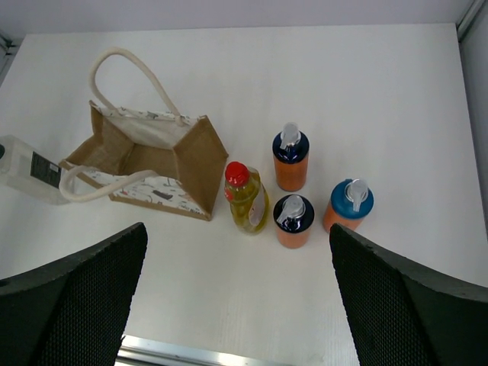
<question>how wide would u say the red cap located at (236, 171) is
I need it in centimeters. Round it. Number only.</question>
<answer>3</answer>
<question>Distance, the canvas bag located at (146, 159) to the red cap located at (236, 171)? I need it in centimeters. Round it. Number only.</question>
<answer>33</answer>
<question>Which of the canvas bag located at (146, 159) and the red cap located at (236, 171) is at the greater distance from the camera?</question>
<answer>canvas bag</answer>
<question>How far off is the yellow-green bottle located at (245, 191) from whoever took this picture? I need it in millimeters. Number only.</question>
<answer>391</answer>
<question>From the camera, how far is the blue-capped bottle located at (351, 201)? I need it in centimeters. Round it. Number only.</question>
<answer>38</answer>
